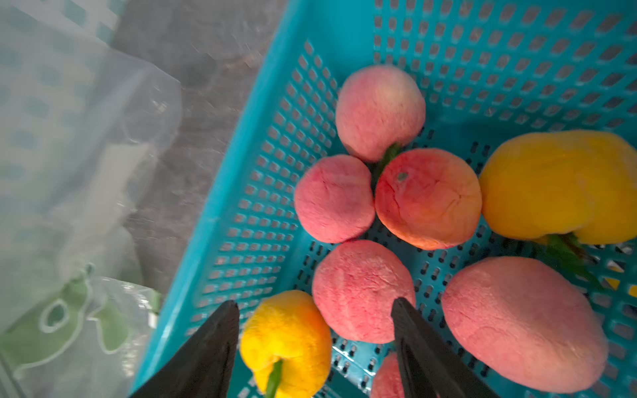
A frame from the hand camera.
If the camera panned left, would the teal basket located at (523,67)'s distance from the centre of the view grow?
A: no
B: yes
B
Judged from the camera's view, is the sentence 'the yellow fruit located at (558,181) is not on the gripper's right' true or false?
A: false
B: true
A
